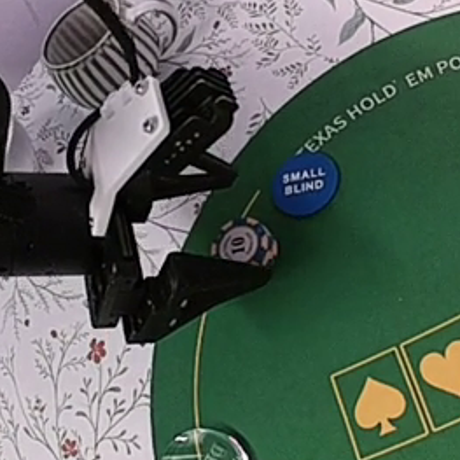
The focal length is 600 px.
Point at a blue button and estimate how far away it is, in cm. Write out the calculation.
Location: (308, 182)
Opposite edges: (273, 184), (338, 184)
Size in pixels = 338 - 273 = 65 px
Real size ≈ 4.6 cm
Distance = focal length * real size / size in pixels = 600 * 4.6 / 65 = 42.5 cm
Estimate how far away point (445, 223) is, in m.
0.34
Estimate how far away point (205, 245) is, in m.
0.43
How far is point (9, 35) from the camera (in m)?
0.68
